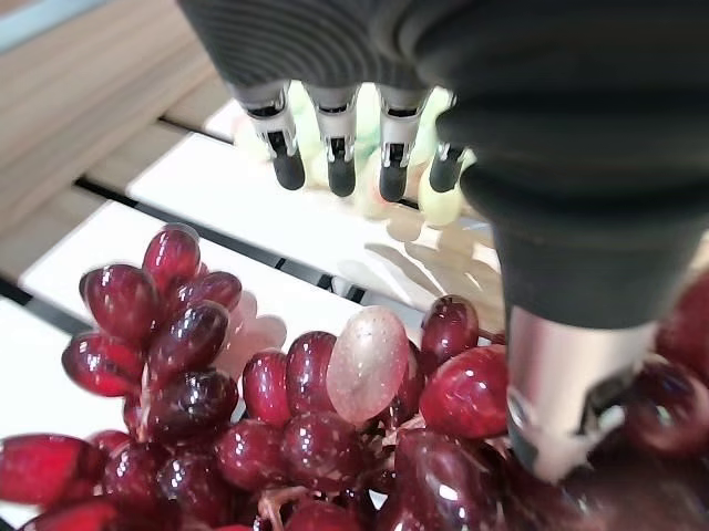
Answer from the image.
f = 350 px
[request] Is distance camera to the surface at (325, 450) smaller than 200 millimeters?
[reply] yes
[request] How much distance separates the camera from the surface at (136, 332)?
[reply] 125 millimeters
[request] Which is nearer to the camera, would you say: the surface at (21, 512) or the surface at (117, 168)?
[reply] the surface at (21, 512)
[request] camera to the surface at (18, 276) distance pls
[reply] 181 millimeters
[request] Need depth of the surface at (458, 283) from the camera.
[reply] 181 millimeters
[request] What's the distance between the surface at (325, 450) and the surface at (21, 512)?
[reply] 108 millimeters
